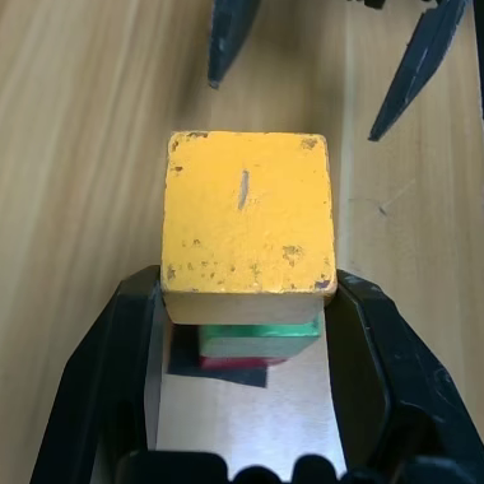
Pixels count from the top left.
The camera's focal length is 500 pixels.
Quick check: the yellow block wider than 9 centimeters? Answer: no
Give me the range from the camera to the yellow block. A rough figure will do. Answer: around 10 centimeters
